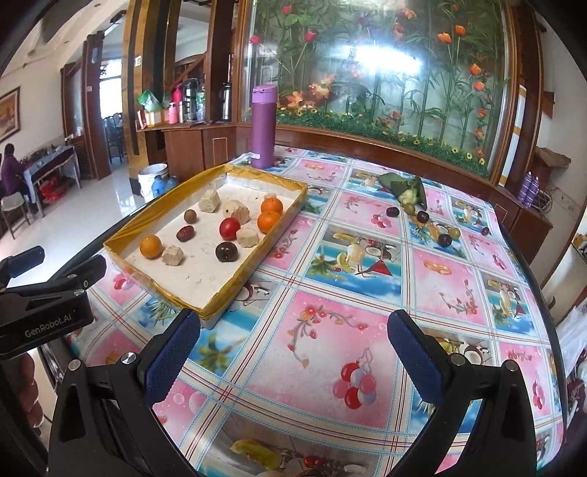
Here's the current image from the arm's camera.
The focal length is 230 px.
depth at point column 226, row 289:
20 cm
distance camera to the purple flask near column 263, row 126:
49 cm
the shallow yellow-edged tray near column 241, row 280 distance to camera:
23 cm
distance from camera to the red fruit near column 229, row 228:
30 cm
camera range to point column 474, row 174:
101 cm
